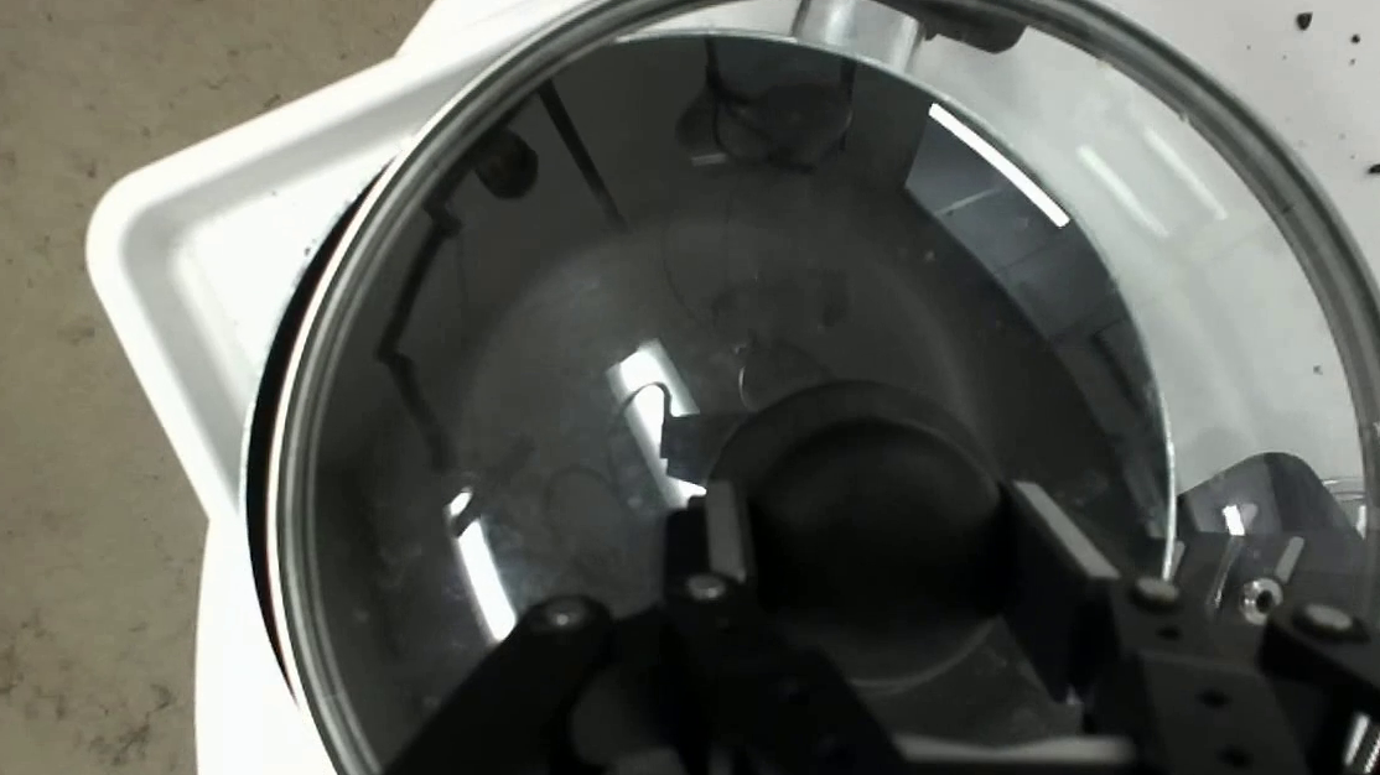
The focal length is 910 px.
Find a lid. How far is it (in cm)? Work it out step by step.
Pixel: (911, 197)
Edges: (278, 425), (1359, 258)
Span in the image = sqrt((1359 - 278)**2 + (425 - 258)**2) = 1094 px
True span ~ 24.2 cm
Distance = focal length * true span / span in the image = 910 * 24.2 / 1094 = 20.1 cm
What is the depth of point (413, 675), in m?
0.208
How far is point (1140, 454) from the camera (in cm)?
20.8
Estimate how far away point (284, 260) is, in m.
0.331
